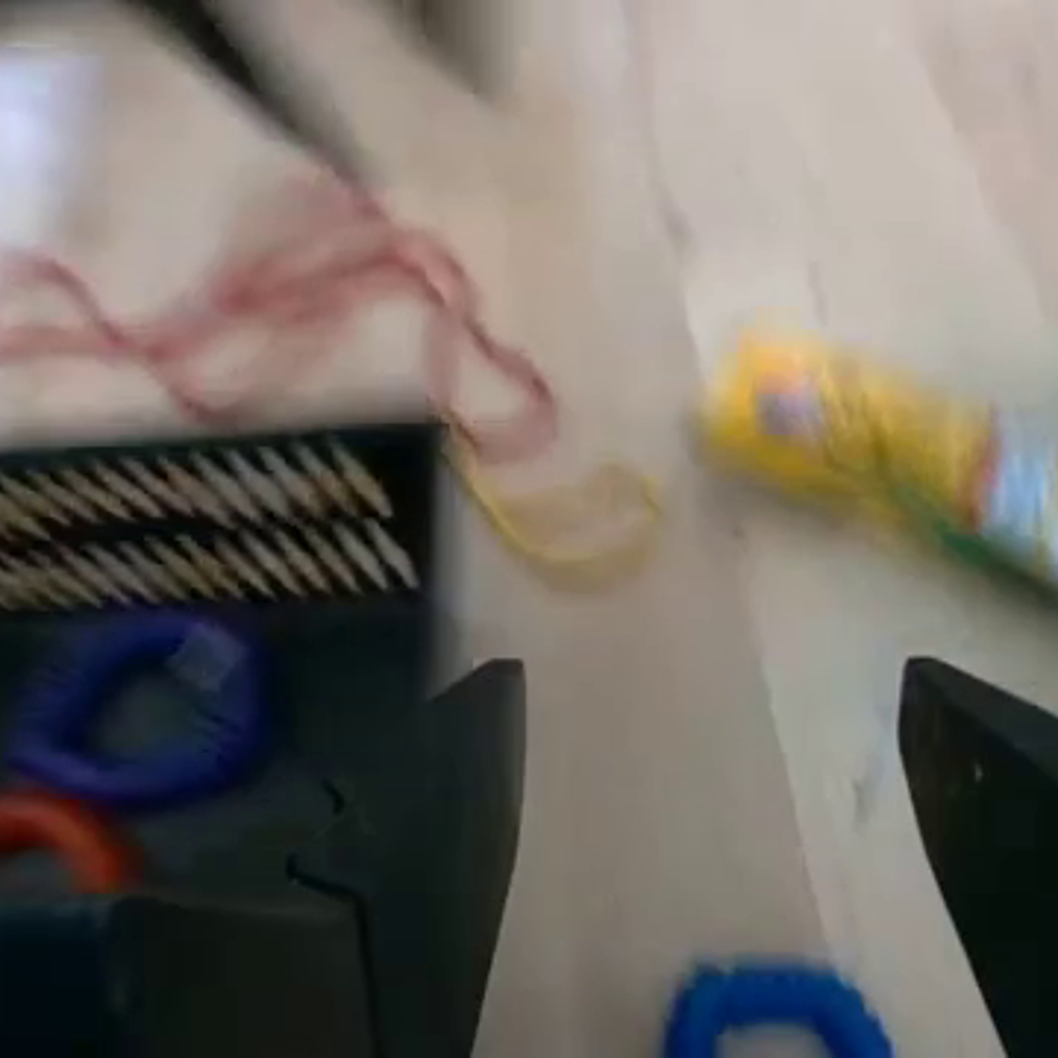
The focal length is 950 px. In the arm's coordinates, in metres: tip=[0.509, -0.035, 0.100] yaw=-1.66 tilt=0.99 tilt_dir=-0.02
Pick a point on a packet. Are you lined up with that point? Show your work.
Packet: at (909, 454)
Spot straight below the gripper: (725, 903)
Offset right in the image ≈ 0.045 m
Offset up in the image ≈ 0.082 m
Image right, in the arm's axes = (cos(yaw), sin(yaw)) = (cos(-1.66), sin(-1.66)) = (-0.089, -0.996)
Image up, in the arm's axes = (-sin(yaw), cos(yaw)) = (0.996, -0.089)
Move = offset right × image right + offset up × image up = 0.045 × (-0.089, -0.996) + 0.082 × (0.996, -0.089) = (0.078, -0.052) m
New position = tip + move = (0.509, -0.035) + (0.078, -0.052) = (0.587, -0.087) m
Distance to move = √(0.078² + (-0.052)²) = 0.094 m
Lined up (within 0.02 m)? 0.094 ≥ 0.02, so no
